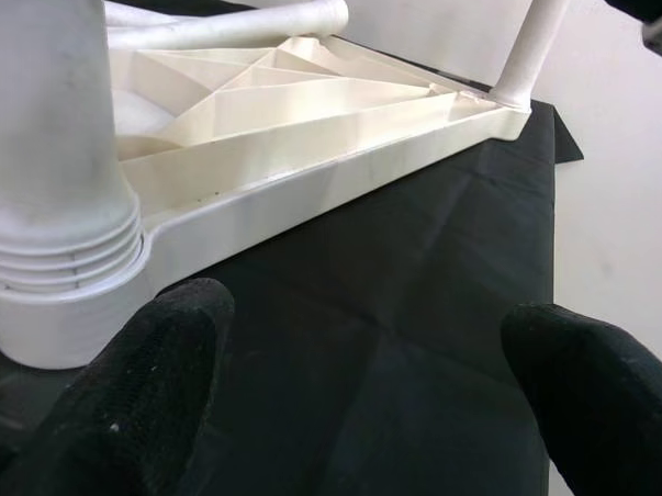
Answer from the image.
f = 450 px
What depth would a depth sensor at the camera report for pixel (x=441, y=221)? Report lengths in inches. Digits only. 12.0
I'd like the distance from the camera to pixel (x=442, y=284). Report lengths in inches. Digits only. 9.7
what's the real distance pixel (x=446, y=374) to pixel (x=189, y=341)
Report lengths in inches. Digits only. 5.7
